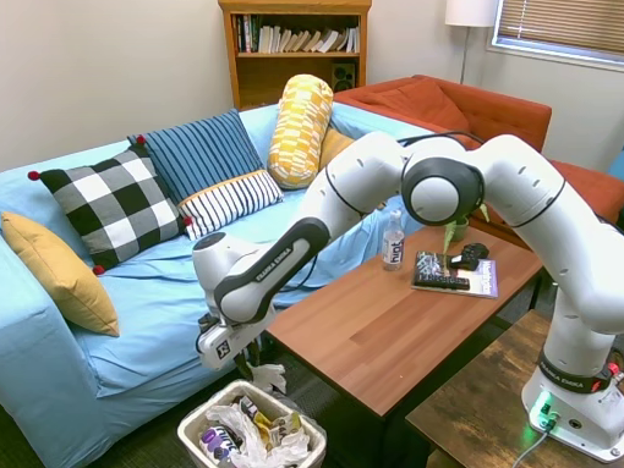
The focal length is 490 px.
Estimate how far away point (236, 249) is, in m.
0.926
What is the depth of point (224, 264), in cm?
92.8
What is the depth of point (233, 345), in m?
1.011
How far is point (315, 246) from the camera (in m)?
0.807
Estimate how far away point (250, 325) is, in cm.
104.6
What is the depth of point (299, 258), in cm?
81.5
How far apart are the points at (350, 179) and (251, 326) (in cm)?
43.6
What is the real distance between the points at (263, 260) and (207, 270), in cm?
16.3
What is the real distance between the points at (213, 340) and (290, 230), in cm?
30.9
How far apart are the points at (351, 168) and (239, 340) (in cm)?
46.1
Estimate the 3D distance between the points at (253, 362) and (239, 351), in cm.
6.0
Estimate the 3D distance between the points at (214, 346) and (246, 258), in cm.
19.7
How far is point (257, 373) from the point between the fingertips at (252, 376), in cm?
1.7
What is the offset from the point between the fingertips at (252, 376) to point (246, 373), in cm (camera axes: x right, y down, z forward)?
-0.8, -1.4, -2.6
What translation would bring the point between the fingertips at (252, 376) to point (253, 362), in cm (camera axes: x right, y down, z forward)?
0.7, -3.7, -2.1
